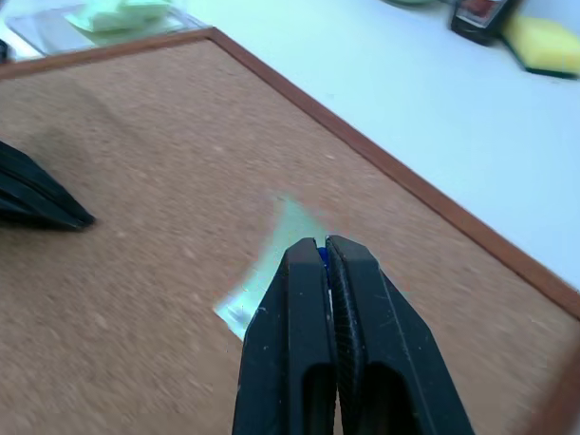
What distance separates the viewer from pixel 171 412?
0.138m

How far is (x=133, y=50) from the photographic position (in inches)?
12.25

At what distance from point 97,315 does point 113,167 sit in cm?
9.5

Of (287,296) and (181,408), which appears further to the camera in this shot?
(181,408)

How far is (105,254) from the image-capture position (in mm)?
179

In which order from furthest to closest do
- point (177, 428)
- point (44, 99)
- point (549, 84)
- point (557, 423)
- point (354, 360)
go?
point (549, 84), point (44, 99), point (557, 423), point (177, 428), point (354, 360)

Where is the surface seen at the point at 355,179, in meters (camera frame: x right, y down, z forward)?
(0.043, -0.024, 0.243)

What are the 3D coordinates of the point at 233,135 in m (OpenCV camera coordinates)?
(-0.038, -0.056, 0.254)

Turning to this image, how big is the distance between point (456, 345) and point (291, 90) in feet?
0.726

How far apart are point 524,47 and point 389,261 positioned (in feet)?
1.306

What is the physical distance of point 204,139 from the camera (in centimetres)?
24.7

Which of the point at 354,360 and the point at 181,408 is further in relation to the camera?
the point at 181,408

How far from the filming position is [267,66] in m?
0.325

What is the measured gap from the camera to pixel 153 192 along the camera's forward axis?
0.686 ft

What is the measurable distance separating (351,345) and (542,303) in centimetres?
18.6

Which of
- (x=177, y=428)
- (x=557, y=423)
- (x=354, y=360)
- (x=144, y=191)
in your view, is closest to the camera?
(x=354, y=360)

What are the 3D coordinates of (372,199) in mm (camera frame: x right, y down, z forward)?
(51, -11, 232)

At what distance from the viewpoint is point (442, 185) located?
0.877ft

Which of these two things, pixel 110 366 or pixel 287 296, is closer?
pixel 287 296

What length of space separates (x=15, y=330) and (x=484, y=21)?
0.546m

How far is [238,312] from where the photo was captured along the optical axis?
0.169 meters

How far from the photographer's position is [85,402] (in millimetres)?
136

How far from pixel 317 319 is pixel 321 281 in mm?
10
